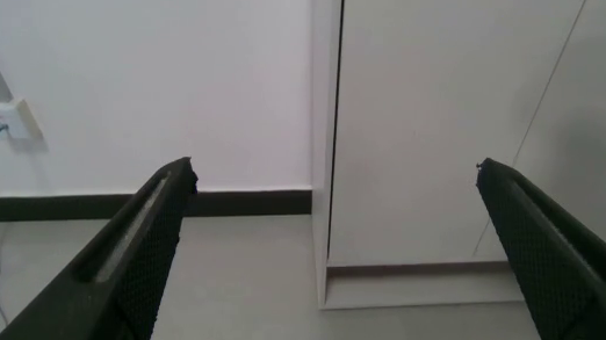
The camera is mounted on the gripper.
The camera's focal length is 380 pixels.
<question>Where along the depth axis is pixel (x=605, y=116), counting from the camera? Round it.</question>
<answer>41 cm.</answer>
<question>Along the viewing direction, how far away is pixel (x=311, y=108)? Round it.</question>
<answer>64 cm.</answer>
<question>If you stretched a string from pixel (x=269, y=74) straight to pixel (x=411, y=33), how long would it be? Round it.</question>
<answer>30 cm.</answer>
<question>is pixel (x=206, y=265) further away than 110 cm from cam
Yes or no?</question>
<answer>No.</answer>
